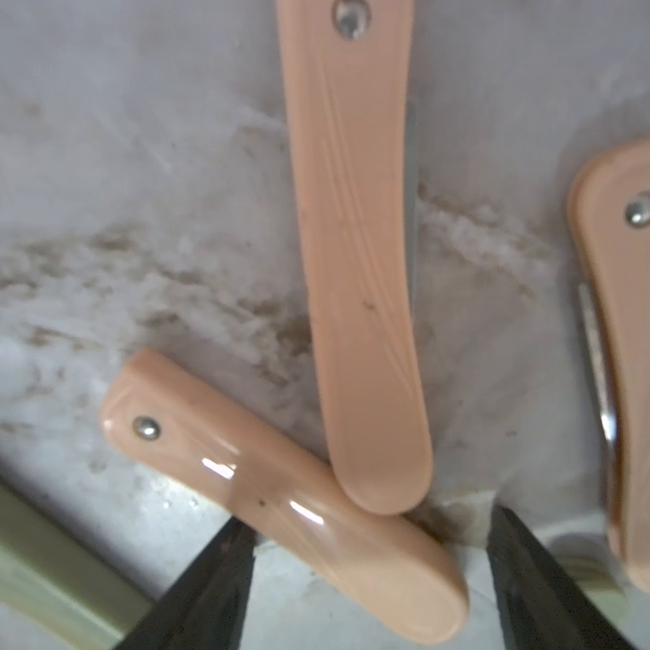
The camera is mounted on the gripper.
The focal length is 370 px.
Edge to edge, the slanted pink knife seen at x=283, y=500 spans 0.8 inches.
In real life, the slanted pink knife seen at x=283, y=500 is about 3.8 inches long.
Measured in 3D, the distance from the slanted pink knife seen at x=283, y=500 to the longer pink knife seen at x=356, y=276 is 2.0 inches.
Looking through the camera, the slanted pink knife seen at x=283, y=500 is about 3.3 inches away.
